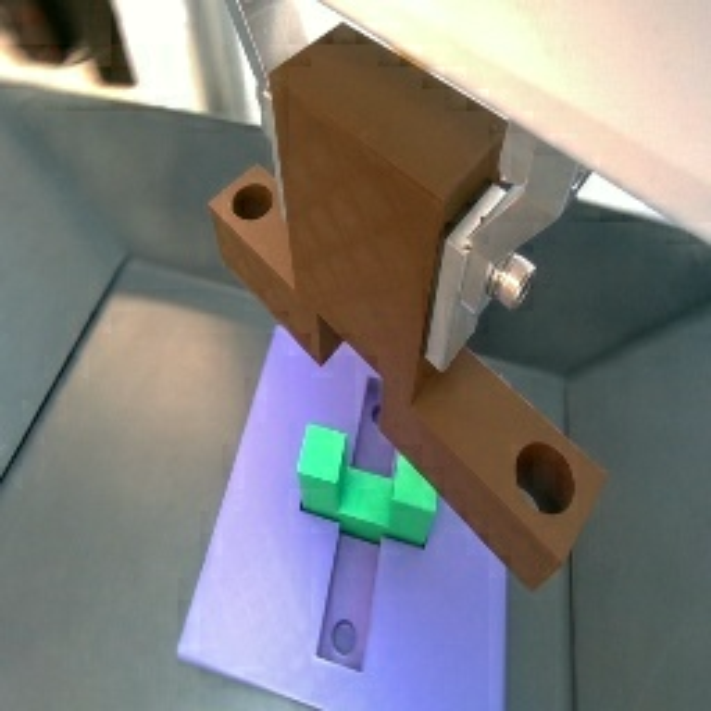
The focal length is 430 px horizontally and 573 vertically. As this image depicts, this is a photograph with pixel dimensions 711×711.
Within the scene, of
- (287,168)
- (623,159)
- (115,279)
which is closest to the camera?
(623,159)

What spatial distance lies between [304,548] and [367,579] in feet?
0.183

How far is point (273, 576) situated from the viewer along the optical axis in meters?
0.332

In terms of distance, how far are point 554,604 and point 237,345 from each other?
365 mm

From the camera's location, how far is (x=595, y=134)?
0.064 meters

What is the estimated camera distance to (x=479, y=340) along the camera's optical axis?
476 mm

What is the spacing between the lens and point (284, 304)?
0.626 ft

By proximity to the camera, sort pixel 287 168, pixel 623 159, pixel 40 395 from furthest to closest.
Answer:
pixel 40 395
pixel 287 168
pixel 623 159

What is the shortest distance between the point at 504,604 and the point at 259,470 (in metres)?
0.208

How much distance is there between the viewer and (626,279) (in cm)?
38.5

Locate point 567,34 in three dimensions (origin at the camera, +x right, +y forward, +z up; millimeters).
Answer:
(32, 62, 35)

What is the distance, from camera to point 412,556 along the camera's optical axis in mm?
337

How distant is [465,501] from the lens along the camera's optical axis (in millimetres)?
160

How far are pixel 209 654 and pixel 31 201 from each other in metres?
0.400

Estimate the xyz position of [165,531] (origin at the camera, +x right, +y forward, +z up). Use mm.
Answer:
(-168, 396, -122)

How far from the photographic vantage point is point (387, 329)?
14.1 centimetres

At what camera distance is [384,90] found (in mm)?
113

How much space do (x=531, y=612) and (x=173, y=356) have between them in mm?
402

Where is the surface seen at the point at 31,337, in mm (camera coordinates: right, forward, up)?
(-327, 445, 14)

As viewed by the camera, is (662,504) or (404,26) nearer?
(404,26)

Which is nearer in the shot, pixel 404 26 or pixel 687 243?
pixel 404 26

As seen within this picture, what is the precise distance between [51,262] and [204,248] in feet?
0.528

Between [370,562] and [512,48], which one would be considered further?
[370,562]
